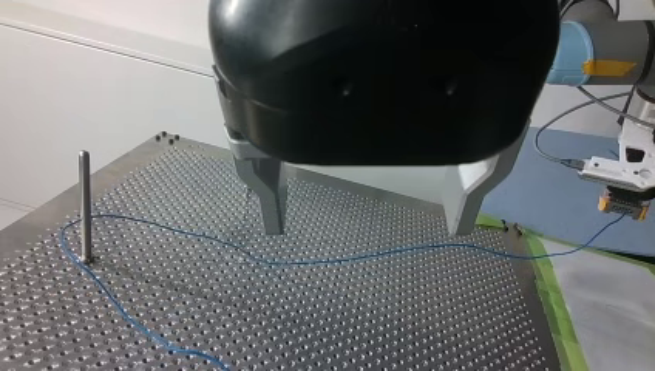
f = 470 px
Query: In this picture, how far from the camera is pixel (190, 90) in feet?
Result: 4.9 feet
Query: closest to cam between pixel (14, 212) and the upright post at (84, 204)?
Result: The upright post at (84, 204)
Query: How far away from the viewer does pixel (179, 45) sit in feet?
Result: 5.4 feet
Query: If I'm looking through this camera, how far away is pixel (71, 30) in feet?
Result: 5.0 feet
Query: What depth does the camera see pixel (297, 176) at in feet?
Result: 3.3 feet
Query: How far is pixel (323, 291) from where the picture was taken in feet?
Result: 2.2 feet
